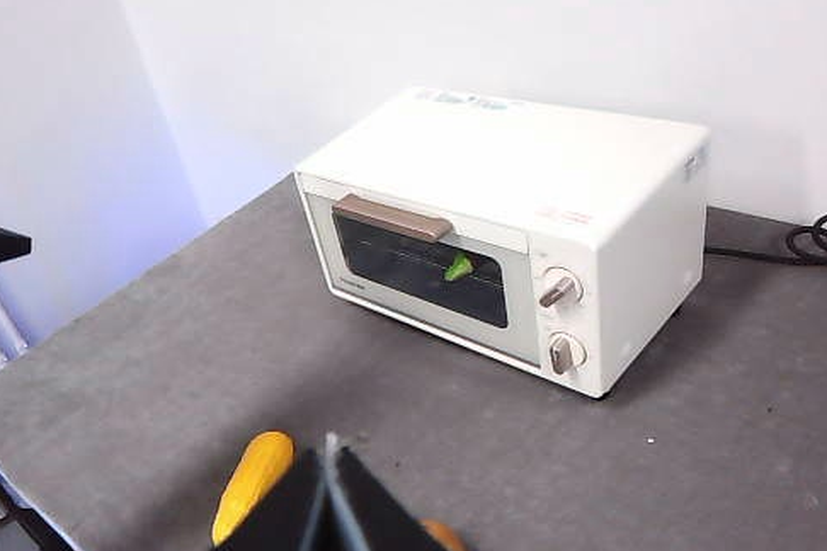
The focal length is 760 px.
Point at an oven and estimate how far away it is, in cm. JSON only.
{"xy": [506, 237], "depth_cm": 66.8}
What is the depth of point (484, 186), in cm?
70.7
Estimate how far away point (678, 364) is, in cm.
75.7
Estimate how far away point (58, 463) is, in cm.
84.7
